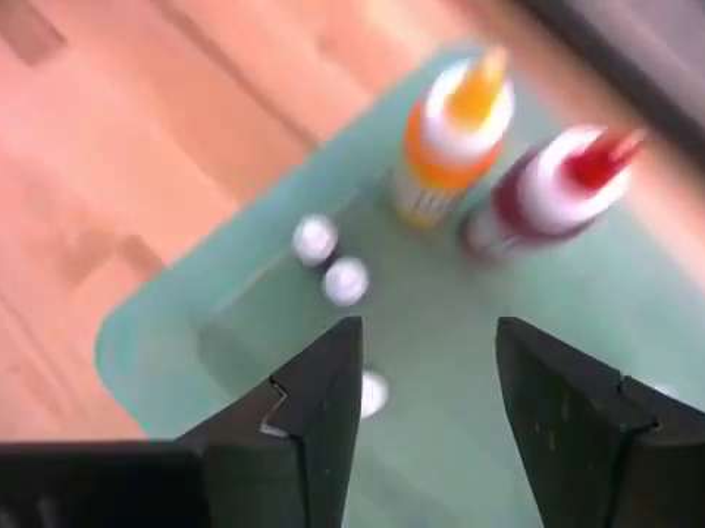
Gripper needs to go left or right to reach the red bottle at (551, 191)? Answer: Confirmed: right.
Hey, is the orange bottle at (451, 140) within 0.1 m of your fingertips right now? Return a boolean. Answer: True
What is the depth value of the red bottle at (551, 191) (meters)? Answer: Roughly 0.151 m from the viewpoint.
